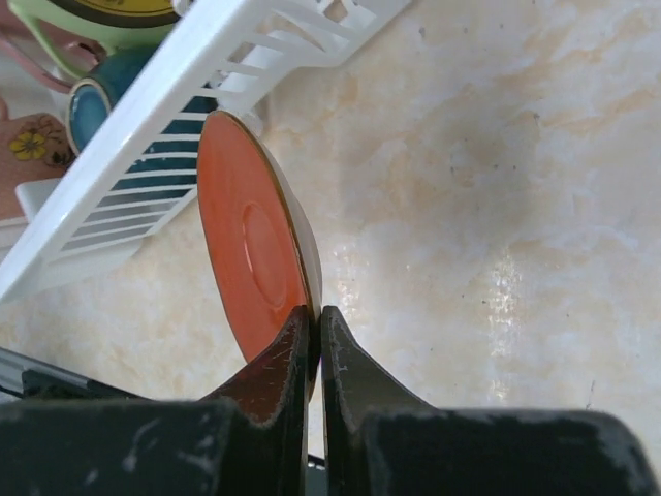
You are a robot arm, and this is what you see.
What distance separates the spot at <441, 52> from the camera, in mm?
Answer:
about 260 millimetres
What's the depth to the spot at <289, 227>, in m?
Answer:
about 0.140 metres
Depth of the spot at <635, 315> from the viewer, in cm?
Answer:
about 22.8 centimetres
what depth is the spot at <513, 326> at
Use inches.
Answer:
about 10.3 inches
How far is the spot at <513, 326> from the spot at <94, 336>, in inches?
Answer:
about 18.0 inches
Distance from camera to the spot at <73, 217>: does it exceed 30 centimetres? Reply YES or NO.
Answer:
NO
